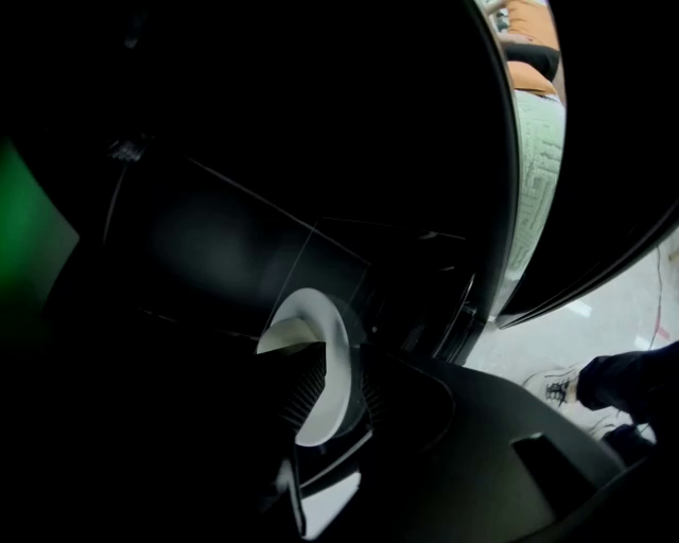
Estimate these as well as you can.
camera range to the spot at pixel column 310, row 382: 8.6 cm
